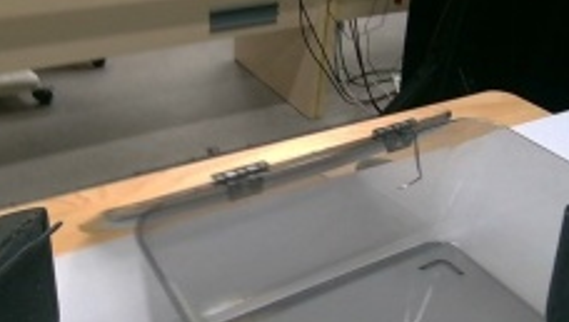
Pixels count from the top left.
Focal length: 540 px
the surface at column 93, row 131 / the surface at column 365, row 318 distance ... 146 cm.
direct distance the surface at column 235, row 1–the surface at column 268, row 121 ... 43 cm.
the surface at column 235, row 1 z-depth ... 144 cm.
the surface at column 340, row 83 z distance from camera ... 174 cm.
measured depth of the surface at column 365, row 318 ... 32 cm.
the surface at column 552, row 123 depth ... 55 cm.
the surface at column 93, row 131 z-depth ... 162 cm.
